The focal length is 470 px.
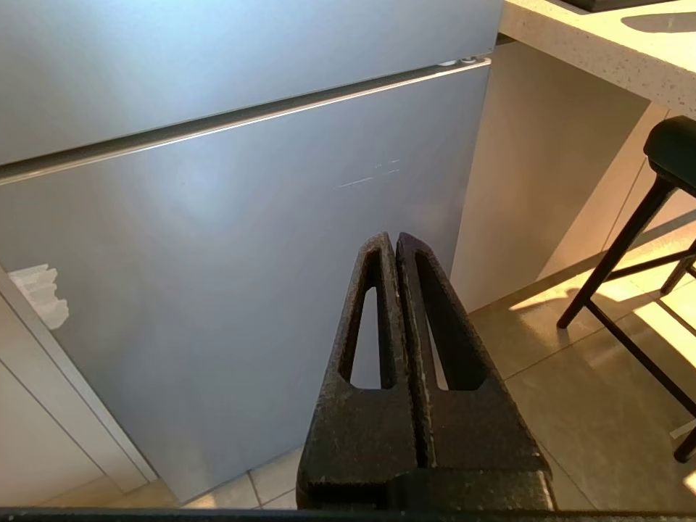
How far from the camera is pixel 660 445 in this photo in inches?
41.23

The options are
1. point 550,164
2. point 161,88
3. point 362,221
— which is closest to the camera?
point 161,88

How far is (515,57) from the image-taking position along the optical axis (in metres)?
0.70

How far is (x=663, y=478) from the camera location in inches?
39.27

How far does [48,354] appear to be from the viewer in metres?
0.67

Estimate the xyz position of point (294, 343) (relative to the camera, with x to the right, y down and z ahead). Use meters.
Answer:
(-0.088, 0.136, 0.779)

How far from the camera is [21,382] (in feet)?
2.21

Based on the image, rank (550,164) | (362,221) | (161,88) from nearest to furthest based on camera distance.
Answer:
(161,88) → (362,221) → (550,164)

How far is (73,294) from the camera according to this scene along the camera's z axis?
53.3 centimetres

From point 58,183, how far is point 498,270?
36.48 inches

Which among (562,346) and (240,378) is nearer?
(240,378)

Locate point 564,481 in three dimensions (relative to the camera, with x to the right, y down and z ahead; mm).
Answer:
(463, 470, 983)

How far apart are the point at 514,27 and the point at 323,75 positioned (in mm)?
280

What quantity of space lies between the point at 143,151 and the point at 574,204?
3.155 ft

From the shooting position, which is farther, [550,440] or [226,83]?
[550,440]

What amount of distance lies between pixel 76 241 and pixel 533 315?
3.745 ft

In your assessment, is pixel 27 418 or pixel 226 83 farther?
pixel 27 418

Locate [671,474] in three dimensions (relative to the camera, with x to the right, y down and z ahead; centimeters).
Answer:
(71.3, 47.1, 100.5)

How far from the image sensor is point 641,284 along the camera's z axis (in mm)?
1365

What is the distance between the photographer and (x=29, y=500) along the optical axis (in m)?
0.84

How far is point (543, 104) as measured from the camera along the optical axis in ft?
2.65

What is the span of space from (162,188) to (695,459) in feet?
4.06

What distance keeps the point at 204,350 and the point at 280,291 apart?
14.2 cm
